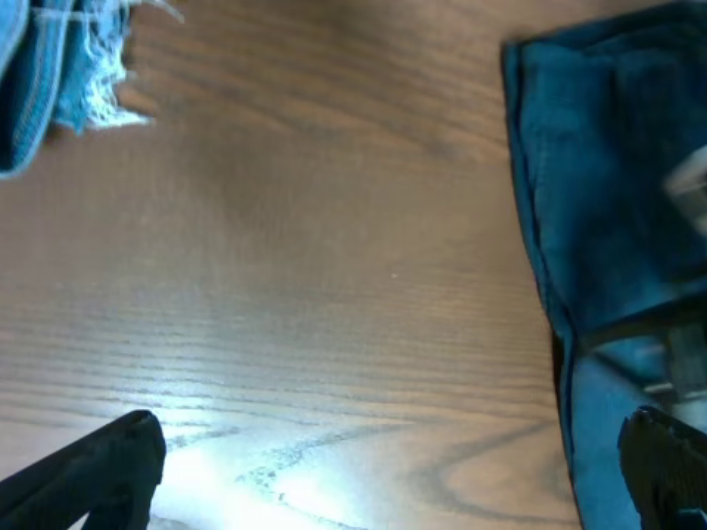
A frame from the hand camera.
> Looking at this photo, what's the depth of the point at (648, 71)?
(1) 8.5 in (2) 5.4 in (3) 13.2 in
3
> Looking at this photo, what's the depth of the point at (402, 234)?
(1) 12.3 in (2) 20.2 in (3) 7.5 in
1
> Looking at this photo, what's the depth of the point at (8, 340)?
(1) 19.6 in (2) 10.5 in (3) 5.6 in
2
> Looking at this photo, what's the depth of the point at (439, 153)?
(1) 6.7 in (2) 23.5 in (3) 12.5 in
3
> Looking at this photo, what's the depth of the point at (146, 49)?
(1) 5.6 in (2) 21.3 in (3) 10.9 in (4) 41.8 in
3
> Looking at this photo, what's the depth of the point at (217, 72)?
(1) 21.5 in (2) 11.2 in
2
